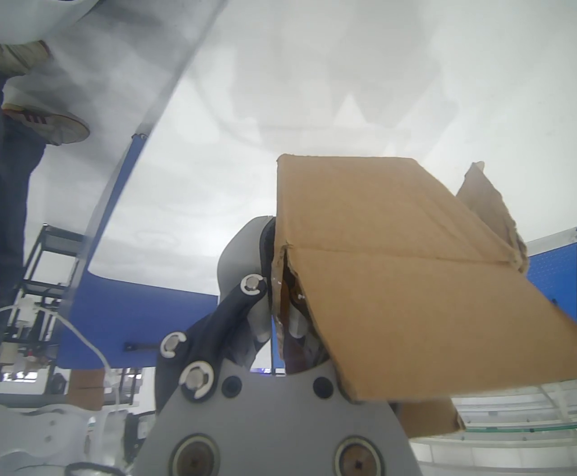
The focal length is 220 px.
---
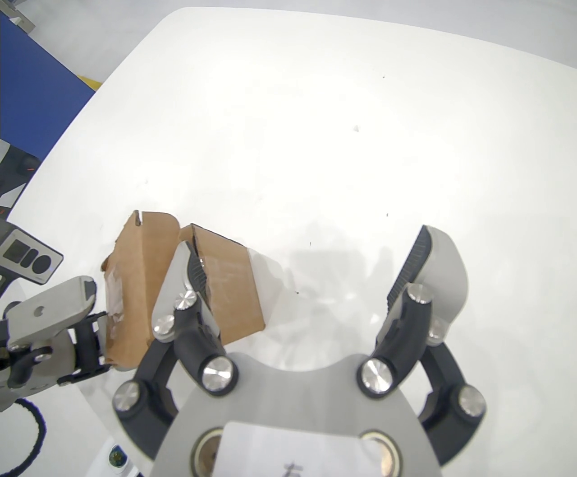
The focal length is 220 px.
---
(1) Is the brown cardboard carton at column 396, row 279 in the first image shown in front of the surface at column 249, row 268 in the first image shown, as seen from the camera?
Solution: Yes
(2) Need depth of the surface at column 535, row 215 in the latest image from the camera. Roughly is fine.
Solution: Around 18 centimeters.
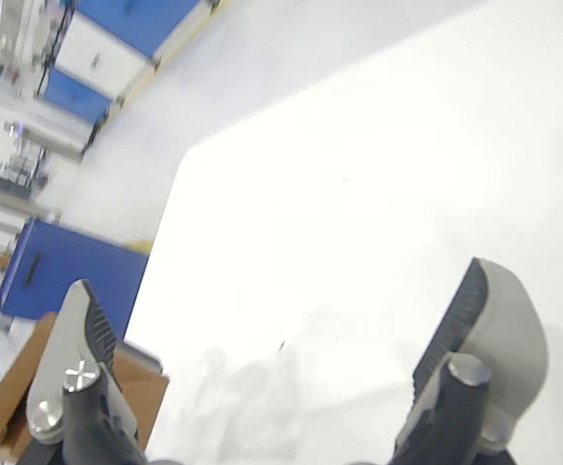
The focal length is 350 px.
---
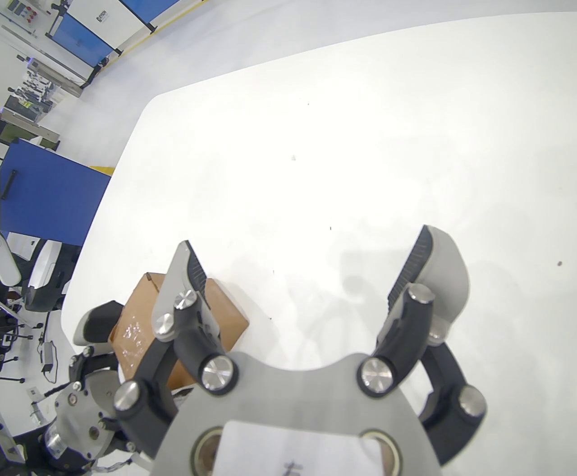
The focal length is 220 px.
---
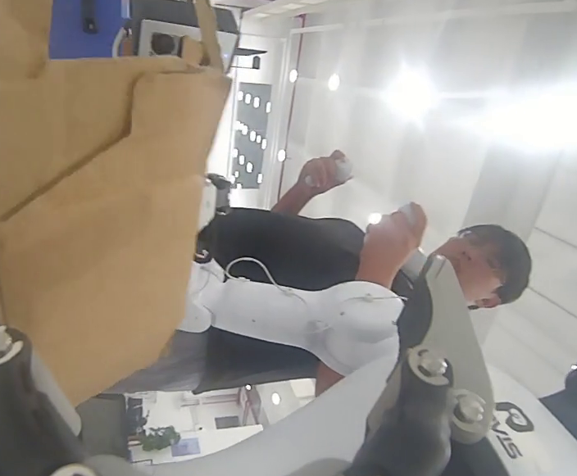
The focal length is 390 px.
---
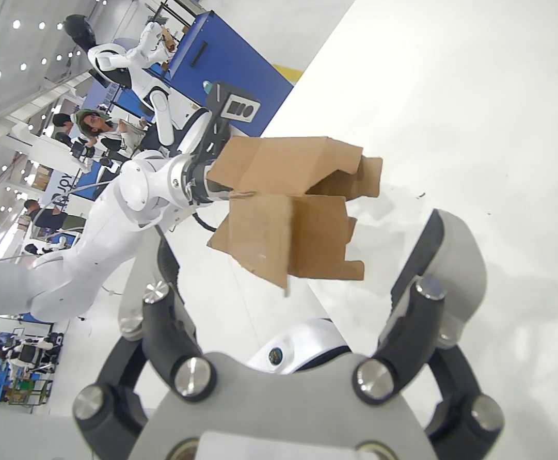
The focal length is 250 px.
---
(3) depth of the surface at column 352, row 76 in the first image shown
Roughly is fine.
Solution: That's 14 centimeters.
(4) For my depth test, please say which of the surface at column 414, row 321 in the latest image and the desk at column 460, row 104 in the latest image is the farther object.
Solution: Probably the desk at column 460, row 104 in the latest image.
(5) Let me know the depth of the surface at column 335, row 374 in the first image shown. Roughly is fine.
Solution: Looks like 6 centimeters.
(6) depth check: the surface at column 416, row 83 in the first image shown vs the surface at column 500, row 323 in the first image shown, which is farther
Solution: The surface at column 416, row 83 in the first image shown is the farther one.
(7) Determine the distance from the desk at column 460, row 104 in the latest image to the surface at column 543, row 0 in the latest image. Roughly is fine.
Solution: About 18 centimeters, straight-line.
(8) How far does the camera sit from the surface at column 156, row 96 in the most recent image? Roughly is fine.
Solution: Roughly 211 centimeters.
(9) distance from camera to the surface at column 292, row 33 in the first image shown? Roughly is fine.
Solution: I'd estimate 11 centimeters.
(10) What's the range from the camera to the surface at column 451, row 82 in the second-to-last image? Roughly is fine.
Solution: The camera is 547 centimeters from the surface at column 451, row 82 in the second-to-last image.
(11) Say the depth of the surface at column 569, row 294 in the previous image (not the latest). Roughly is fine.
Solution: 457 centimeters.
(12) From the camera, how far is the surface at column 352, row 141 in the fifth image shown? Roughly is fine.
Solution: Roughly 663 centimeters from the viewpoint.
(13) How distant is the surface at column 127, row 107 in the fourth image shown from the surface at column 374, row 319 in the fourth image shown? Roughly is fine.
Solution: The distance is about 377 centimeters.
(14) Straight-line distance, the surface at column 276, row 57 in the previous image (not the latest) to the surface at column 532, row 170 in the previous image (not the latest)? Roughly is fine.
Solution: Best guess: 487 centimeters.
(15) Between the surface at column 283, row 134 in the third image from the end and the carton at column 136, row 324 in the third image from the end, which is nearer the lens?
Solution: I'd say the carton at column 136, row 324 in the third image from the end.
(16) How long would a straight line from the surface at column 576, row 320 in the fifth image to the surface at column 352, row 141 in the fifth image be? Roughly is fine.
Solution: Close to 380 centimeters.
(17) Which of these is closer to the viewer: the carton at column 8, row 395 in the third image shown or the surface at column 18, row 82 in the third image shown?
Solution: the carton at column 8, row 395 in the third image shown
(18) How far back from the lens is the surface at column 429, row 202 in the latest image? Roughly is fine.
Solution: Roughly 31 centimeters.
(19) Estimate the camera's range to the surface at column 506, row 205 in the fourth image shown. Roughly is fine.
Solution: The surface at column 506, row 205 in the fourth image shown sits about 16 centimeters away.
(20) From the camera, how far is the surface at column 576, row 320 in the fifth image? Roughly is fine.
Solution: Somewhere near 442 centimeters.
